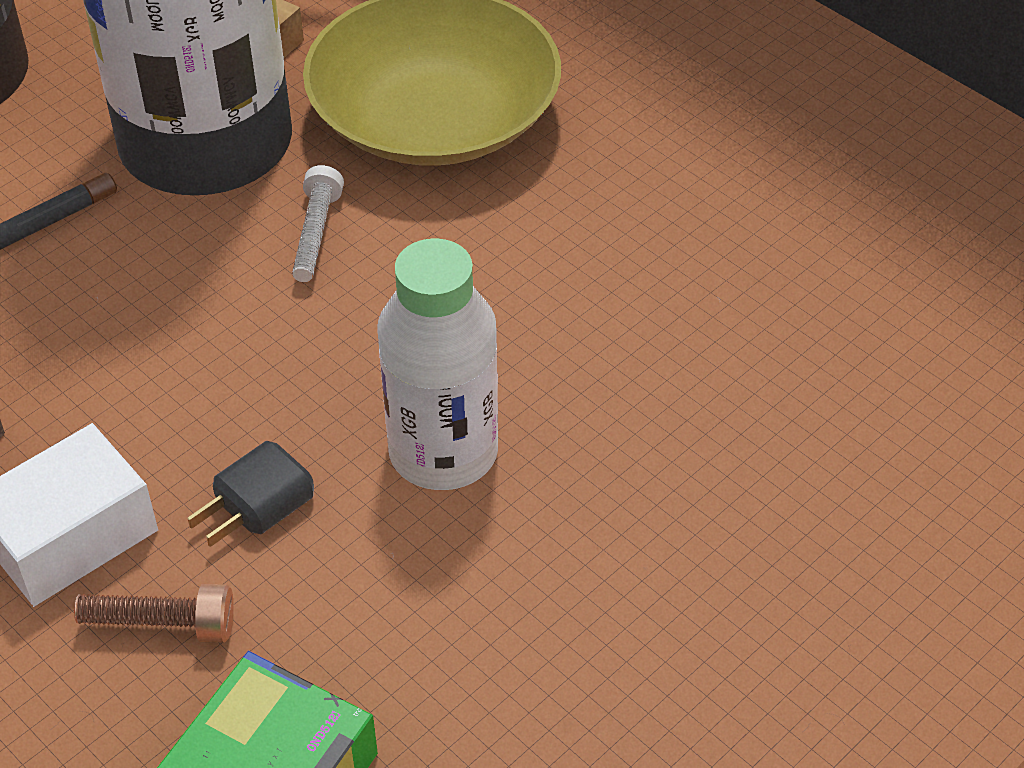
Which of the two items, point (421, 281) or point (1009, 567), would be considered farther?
point (1009, 567)

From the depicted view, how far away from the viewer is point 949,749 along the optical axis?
69.4 centimetres

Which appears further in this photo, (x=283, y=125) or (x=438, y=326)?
(x=283, y=125)

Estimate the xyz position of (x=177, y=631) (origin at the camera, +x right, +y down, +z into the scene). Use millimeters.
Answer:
(-134, 99, 730)

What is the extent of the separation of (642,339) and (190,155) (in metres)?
0.235

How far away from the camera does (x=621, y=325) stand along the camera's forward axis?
32.88 inches

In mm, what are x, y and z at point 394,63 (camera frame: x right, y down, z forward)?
(-61, -166, 945)

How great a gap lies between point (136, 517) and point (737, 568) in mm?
247

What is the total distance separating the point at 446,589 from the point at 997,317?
290 millimetres

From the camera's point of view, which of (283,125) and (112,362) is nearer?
(112,362)

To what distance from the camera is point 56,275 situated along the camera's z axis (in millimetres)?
857

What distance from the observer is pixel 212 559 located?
75.2 cm

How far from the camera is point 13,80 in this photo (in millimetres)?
938

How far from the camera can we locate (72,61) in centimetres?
95.8

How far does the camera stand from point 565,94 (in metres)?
0.939

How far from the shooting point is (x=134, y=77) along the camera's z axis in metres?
0.841

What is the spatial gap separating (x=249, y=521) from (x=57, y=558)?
0.255ft

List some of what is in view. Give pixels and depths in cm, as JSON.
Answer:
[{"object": "block", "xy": [70, 513], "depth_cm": 72.6}, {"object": "bottle", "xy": [439, 369], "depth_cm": 71.5}]
